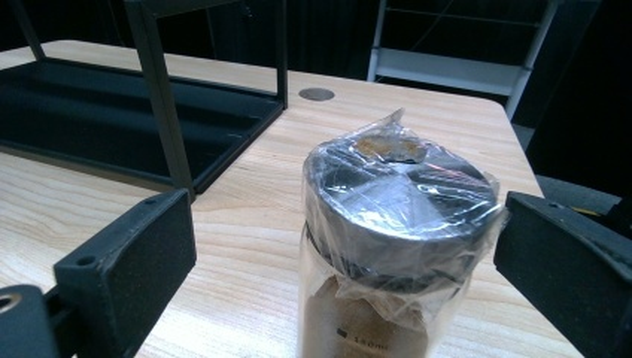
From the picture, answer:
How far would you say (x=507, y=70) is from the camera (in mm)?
1284

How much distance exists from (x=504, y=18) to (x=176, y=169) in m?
1.40

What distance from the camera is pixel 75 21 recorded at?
1240mm

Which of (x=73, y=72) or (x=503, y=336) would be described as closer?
(x=503, y=336)

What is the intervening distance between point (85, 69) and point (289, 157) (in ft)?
1.48

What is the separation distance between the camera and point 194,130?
387mm

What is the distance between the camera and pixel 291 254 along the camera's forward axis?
25.9 centimetres

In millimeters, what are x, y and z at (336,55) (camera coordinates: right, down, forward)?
(98, -602, 1587)

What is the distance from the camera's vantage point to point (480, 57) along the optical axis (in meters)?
1.33

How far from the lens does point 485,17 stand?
125.8 cm

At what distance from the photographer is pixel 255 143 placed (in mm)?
400

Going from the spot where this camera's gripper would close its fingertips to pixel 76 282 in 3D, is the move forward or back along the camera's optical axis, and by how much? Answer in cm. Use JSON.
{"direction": "back", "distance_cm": 5.4}

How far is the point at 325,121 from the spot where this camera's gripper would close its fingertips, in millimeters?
359

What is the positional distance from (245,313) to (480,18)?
1406 mm

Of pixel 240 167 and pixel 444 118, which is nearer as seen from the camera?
pixel 240 167

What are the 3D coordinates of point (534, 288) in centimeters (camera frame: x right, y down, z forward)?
(5.8, 2.9, 8.5)

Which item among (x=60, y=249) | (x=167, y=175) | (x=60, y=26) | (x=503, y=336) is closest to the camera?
(x=503, y=336)

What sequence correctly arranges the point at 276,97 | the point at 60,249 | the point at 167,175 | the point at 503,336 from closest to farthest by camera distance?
the point at 503,336, the point at 60,249, the point at 167,175, the point at 276,97

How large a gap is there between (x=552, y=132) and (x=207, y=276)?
111.2cm

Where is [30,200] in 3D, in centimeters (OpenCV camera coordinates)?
(-26.5, 2.0, 29.8)

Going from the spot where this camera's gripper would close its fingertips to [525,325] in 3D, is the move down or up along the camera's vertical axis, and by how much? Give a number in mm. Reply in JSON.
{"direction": "down", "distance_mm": 93}

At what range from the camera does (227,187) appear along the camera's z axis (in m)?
0.33

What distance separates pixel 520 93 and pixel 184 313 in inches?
55.93

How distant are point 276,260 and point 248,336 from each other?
0.06 metres

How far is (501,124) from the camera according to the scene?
0.48m

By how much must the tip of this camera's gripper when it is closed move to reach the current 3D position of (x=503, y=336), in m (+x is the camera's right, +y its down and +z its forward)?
(0.114, 0.097, 0.099)

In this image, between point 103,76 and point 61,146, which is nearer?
point 61,146
